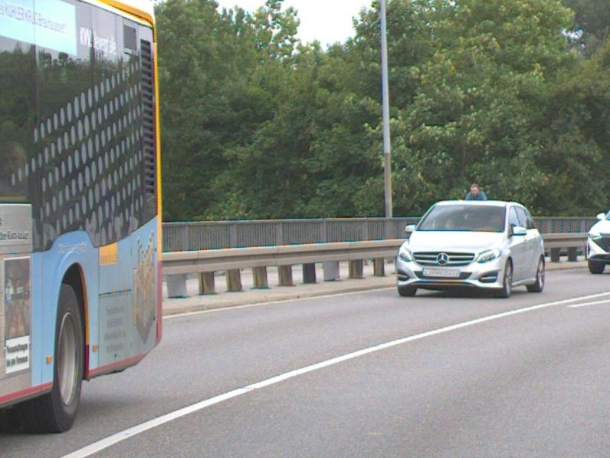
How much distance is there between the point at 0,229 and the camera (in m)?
14.5

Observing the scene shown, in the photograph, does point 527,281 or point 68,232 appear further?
point 527,281

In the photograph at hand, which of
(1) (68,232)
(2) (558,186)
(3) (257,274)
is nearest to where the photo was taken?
(1) (68,232)

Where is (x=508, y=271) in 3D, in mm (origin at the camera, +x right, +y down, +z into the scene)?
(3214, 679, 41434)

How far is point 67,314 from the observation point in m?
16.1

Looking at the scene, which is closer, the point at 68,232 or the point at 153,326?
the point at 68,232

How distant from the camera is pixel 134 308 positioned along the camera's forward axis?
59.5ft

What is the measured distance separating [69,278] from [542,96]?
6343 cm

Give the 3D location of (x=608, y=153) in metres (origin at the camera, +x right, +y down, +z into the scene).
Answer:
(9.16, -2.26, 79.09)

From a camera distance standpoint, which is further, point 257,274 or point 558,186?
point 558,186

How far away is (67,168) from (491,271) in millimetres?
24975

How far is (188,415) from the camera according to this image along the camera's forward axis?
18.6 metres

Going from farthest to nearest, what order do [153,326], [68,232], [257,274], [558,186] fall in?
[558,186] > [257,274] > [153,326] > [68,232]

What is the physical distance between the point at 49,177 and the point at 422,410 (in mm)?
4149

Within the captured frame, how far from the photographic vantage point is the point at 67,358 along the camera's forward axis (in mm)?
16135

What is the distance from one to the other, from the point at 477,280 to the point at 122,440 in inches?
989

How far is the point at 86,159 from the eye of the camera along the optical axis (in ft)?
56.3

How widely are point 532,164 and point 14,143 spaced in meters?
61.8

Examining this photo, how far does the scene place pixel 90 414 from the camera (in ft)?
56.3

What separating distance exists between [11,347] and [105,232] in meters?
2.48

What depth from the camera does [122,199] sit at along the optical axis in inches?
727

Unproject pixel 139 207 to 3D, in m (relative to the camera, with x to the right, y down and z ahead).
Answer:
(-1.15, -0.15, 18.27)

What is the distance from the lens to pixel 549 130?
3141 inches
